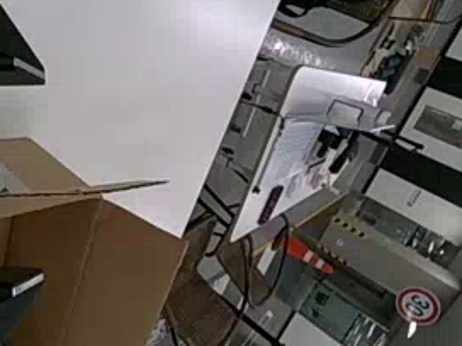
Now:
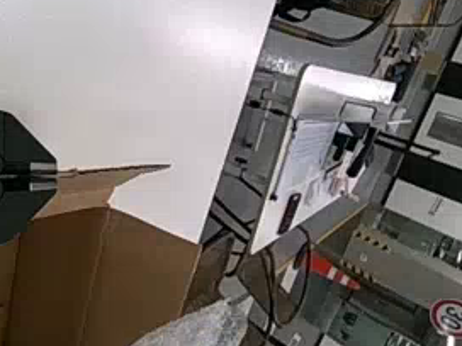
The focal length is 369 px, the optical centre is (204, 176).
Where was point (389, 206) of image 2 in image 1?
[370, 194]
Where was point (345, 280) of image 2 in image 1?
[320, 264]
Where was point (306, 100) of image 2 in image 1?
[296, 99]
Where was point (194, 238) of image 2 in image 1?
[179, 233]
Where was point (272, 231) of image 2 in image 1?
[253, 221]
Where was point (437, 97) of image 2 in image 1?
[427, 91]
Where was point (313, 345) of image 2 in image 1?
[284, 322]
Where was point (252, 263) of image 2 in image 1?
[231, 248]
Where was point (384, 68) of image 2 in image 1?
[378, 60]
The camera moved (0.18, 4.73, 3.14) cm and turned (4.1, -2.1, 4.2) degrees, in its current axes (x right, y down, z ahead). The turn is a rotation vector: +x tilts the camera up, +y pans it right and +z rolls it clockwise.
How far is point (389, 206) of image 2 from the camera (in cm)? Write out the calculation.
In image 1: (370, 194)
Lens distortion: small
Corrected for the turn = (370, 194) rotated by (-4.1, 2.1, -4.2) degrees = (389, 208)
Disparity in y = 208 − 206 = 2 px, too small to triangulate
Depth by eye ≈ 916.2 cm
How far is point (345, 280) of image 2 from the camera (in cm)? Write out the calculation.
In image 1: (320, 264)
Lens distortion: small
Corrected for the turn = (320, 264) rotated by (-4.1, 2.1, -4.2) degrees = (345, 284)
Disparity in y = 284 − 280 = 4 px, too small to triangulate
Depth by eye ≈ 458.4 cm
